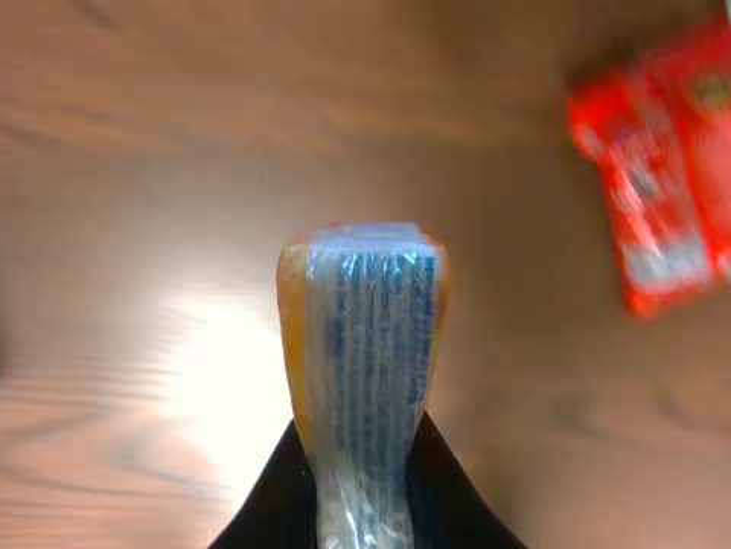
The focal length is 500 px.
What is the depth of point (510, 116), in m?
0.303
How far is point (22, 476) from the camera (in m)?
0.363
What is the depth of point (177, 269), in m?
0.321
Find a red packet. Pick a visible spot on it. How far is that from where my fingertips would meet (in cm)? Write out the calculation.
Where the fingertips would meet: at (347, 453), depth ≈ 9.5 cm
Red packet: at (673, 119), depth ≈ 27.7 cm
Forward = object depth − fingertip depth = 27.7 − 9.5 = 18.2 cm
Right of the fingertips ≈ 18.4 cm
Down from the fingertips ≈ -12.1 cm
Total distance = √(forward² + right² + down²) = √(18.2² + 18.4² + (-12.1)²) = 28.6 cm
